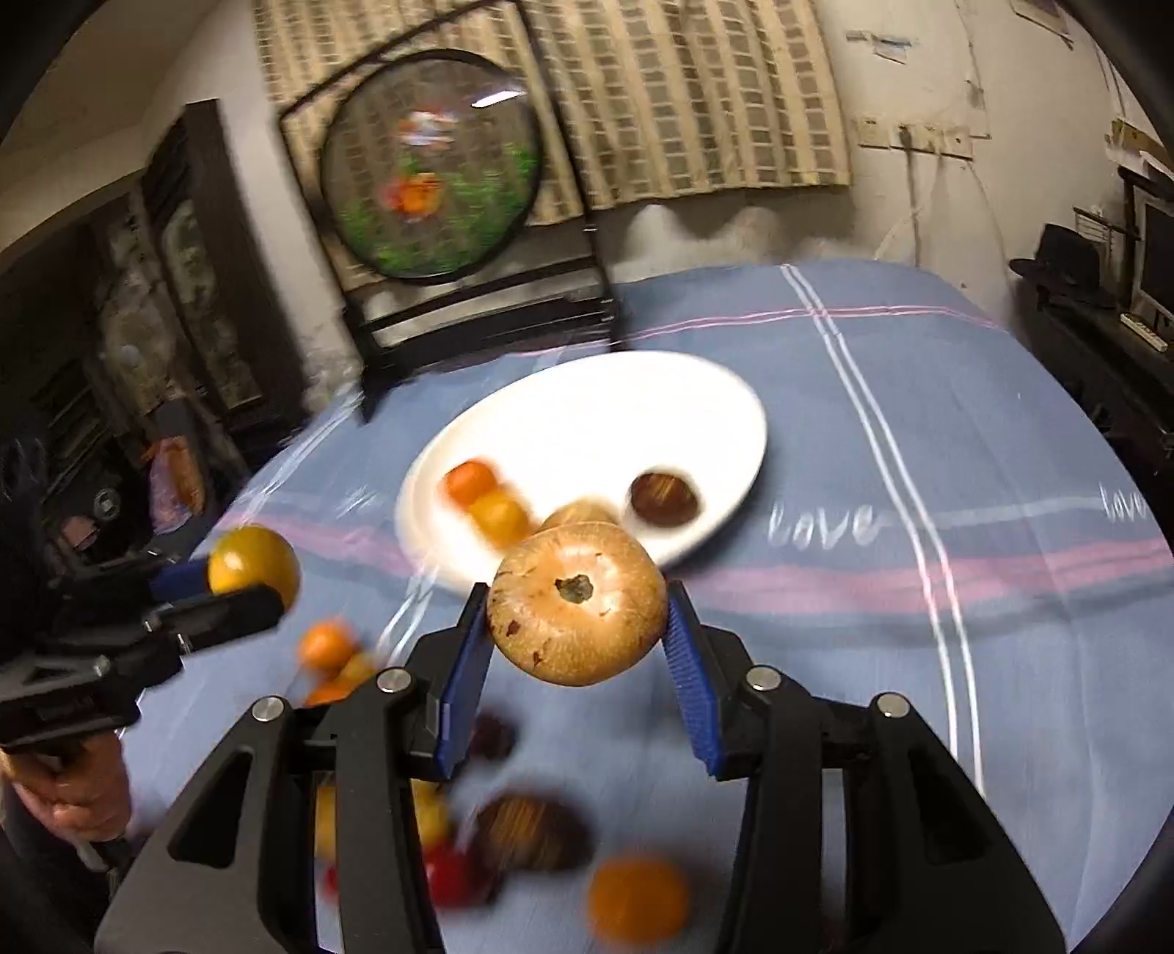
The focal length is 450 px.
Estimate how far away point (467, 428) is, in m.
0.38
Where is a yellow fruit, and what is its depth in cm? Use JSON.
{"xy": [250, 555], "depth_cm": 12.6}
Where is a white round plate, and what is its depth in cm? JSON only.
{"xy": [569, 432], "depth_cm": 36.7}
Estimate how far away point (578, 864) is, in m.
0.13
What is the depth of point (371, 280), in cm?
116.2
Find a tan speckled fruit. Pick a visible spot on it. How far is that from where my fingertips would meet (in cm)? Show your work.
Where the fingertips would meet: at (584, 604), depth ≈ 12.9 cm
Tan speckled fruit: at (577, 597), depth ≈ 10.3 cm
Ahead = object depth − fingertip depth = 10.3 − 12.9 = -2.6 cm
Right of the fingertips ≈ -0.2 cm
Down from the fingertips ≈ -0.9 cm
Total distance = √(ahead² + right² + down²) = √((-2.6)² + (-0.2)² + (-0.9)²) = 2.8 cm
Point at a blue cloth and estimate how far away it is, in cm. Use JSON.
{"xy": [939, 534], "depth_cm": 18.8}
